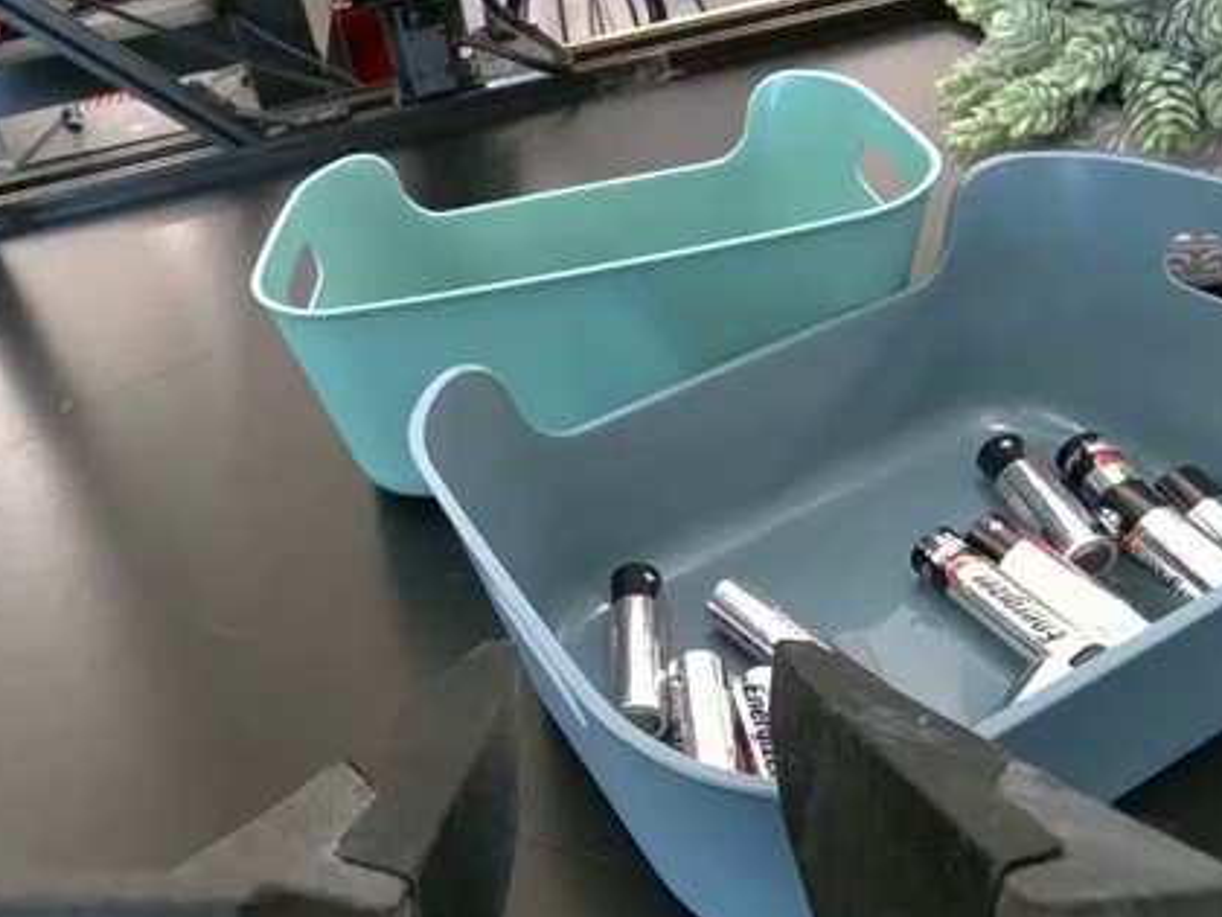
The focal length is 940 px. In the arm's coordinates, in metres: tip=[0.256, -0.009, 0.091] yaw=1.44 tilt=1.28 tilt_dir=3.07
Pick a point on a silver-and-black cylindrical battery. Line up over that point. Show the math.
Silver-and-black cylindrical battery: pixel (1025, 484)
Going straight down, the gripper lands: below the picture
Error right in the picture ≈ 0.108 m
Error up in the picture ≈ 0.133 m
Picture right, in the arm's axes = (cos(yaw), sin(yaw)) = (cos(1.44), sin(1.44)) = (0.130, 0.991)
Picture up, in the arm's axes = (-sin(yaw), cos(yaw)) = (-0.991, 0.130)
Move = error right × picture right + error up × picture up = 0.108 × (0.130, 0.991) + 0.133 × (-0.991, 0.130) = (-0.118, 0.124) m
New position = tip + move = (0.256, -0.009) + (-0.118, 0.124) = (0.138, 0.115) m
Distance to move = √((-0.118)² + 0.124²) = 0.171 m
Lined up before moving (within 0.02 m)? 0.171 ≥ 0.02, so no
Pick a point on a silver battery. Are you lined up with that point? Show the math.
Silver battery: pixel (743, 609)
Going straight down, the gripper lands: below the picture
Error right in the picture ≈ 0.026 m
Error up in the picture ≈ 0.102 m
Picture right, in the arm's axes = (cos(yaw), sin(yaw)) = (cos(1.44), sin(1.44)) = (0.130, 0.991)
Picture up, in the arm's axes = (-sin(yaw), cos(yaw)) = (-0.991, 0.130)
Move = error right × picture right + error up × picture up = 0.026 × (0.130, 0.991) + 0.102 × (-0.991, 0.130) = (-0.098, 0.039) m
New position = tip + move = (0.256, -0.009) + (-0.098, 0.039) = (0.158, 0.030) m
Distance to move = √((-0.098)² + 0.039²) = 0.105 m
Lined up (within 0.02 m)? 0.105 ≥ 0.02, so no
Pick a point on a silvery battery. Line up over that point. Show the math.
Silvery battery: pixel (1092, 606)
Going straight down, the gripper lands: below the picture
Error right in the picture ≈ 0.104 m
Error up in the picture ≈ 0.085 m
Picture right, in the arm's axes = (cos(yaw), sin(yaw)) = (cos(1.44), sin(1.44)) = (0.130, 0.991)
Picture up, in the arm's axes = (-sin(yaw), cos(yaw)) = (-0.991, 0.130)
Move = error right × picture right + error up × picture up = 0.104 × (0.130, 0.991) + 0.085 × (-0.991, 0.130) = (-0.071, 0.114) m
New position = tip + move = (0.256, -0.009) + (-0.071, 0.114) = (0.185, 0.105) m
Distance to move = √((-0.071)² + 0.114²) = 0.134 m
Lined up before moving (within 0.02 m)? 0.134 ≥ 0.02, so no
